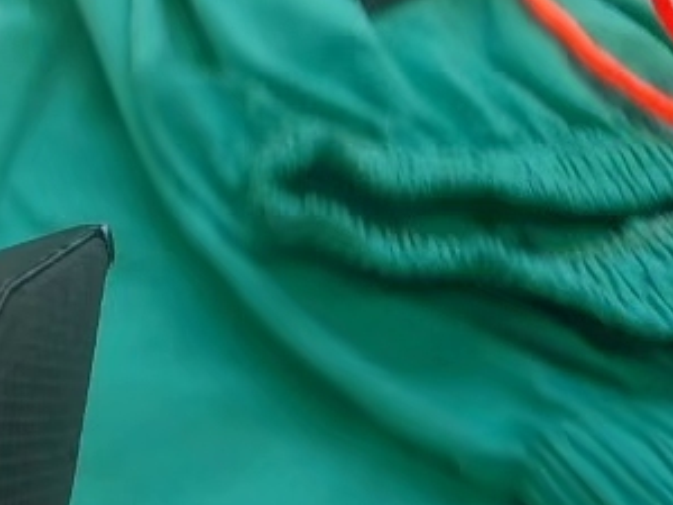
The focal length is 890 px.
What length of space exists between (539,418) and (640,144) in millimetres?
81

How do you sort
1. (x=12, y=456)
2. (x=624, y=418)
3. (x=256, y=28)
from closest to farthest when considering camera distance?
(x=12, y=456) < (x=624, y=418) < (x=256, y=28)

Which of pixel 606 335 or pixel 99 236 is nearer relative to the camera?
pixel 99 236

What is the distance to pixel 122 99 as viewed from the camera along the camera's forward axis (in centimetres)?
20.1

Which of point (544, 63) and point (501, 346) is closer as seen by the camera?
point (501, 346)

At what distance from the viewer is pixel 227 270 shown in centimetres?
18.2

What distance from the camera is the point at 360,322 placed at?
0.18 m

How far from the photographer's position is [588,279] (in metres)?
0.17

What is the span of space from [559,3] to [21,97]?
0.508 feet

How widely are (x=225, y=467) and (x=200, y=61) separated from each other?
0.10 metres

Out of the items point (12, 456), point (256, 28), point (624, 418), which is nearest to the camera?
point (12, 456)

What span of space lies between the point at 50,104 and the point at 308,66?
0.210 ft

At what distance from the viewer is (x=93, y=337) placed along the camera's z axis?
9.4 cm

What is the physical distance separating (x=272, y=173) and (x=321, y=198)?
1.2 cm

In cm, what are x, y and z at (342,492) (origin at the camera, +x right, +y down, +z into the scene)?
(0.1, 4.2, 15.9)

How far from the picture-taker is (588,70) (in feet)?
0.78

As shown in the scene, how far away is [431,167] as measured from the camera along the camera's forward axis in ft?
0.62

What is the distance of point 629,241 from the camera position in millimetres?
183

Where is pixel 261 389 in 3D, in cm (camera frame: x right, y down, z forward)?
(-1.5, 2.6, 17.3)

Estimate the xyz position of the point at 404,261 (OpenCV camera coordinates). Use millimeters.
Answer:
(13, 2, 179)

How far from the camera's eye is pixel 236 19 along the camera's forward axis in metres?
0.22

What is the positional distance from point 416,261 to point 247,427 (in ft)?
0.15

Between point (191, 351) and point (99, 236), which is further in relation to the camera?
point (191, 351)
